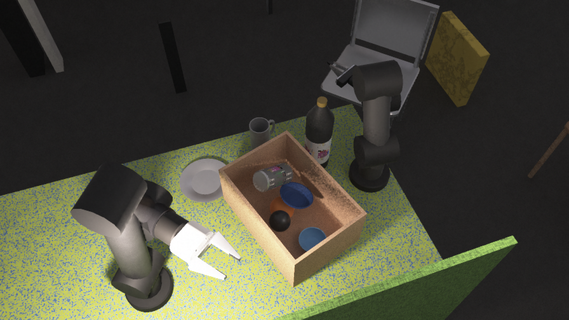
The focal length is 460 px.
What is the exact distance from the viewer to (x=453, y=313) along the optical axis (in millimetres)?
2231

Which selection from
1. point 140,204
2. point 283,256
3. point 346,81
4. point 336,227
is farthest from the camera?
point 346,81

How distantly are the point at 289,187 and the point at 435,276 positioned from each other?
56.1 cm

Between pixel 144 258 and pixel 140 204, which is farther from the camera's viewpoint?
pixel 144 258

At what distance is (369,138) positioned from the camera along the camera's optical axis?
1415 millimetres

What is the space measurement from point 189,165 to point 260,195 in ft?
0.891

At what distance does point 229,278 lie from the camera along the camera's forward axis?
1.378m

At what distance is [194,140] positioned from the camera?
283.5 cm

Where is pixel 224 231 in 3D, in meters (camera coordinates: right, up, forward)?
(-0.190, -0.227, 1.468)

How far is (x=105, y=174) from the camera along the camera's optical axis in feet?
2.901

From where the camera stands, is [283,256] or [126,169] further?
[283,256]

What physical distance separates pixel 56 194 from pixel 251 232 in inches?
26.35

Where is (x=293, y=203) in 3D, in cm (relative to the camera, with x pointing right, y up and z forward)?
(2.7, -13.5, 143.9)

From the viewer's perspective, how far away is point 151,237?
108.7 cm

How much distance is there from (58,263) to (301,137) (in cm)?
89.4

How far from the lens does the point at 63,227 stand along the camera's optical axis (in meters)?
1.471

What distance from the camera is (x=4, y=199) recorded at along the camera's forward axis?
5.021 ft

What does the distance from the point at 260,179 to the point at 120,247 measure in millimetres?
477

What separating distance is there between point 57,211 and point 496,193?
2.248 m

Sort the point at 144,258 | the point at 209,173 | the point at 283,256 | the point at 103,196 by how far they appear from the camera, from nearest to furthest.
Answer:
the point at 103,196 < the point at 144,258 < the point at 283,256 < the point at 209,173

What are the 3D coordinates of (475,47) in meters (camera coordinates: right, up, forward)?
(1.113, 0.654, 2.698)

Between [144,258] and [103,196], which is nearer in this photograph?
[103,196]

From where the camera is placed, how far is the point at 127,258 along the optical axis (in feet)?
3.495
